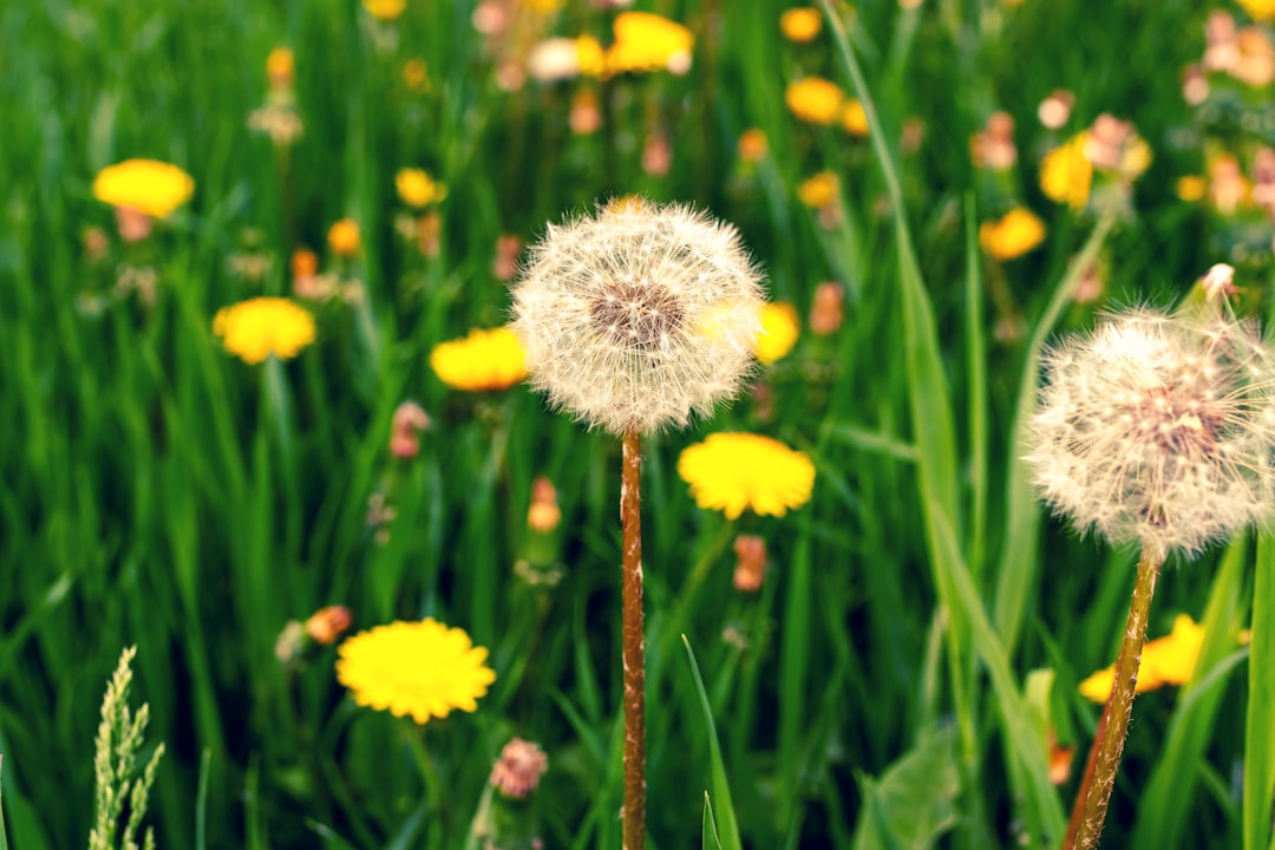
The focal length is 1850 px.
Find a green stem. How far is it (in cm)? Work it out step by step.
Position in the image: (427, 771)
Edges: (412, 724), (443, 818)
Span in pixels = sqrt((443 - 412)^2 + (818 - 724)^2) = 99 px
True span ≈ 2.3 cm
Depth = focal length * true span / span in pixels = 1850 * 2.3 / 99 = 43.0 cm
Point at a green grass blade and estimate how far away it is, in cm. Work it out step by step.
Position in the image: (1020, 477)
Edges: (1005, 645), (1100, 221)
Span in pixels = sqrt((1100 - 1005)^2 + (645 - 221)^2) = 435 px
True span ≈ 10.4 cm
Depth = focal length * true span / span in pixels = 1850 * 10.4 / 435 = 44.2 cm
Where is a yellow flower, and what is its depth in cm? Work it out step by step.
Position in the image: (414, 669)
Edges: (337, 662), (495, 675)
Span in pixels = sqrt((495 - 337)^2 + (675 - 662)^2) = 159 px
True span ≈ 3.8 cm
Depth = focal length * true span / span in pixels = 1850 * 3.8 / 159 = 44.2 cm
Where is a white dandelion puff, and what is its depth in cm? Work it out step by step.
Position in the image: (639, 316)
Edges: (514, 332), (762, 295)
Span in pixels = sqrt((762 - 514)^2 + (332 - 295)^2) = 251 px
True span ≈ 4.8 cm
Depth = focal length * true span / span in pixels = 1850 * 4.8 / 251 = 35.4 cm
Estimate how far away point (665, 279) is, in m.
0.355
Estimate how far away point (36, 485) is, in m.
0.558
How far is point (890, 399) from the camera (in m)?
0.550
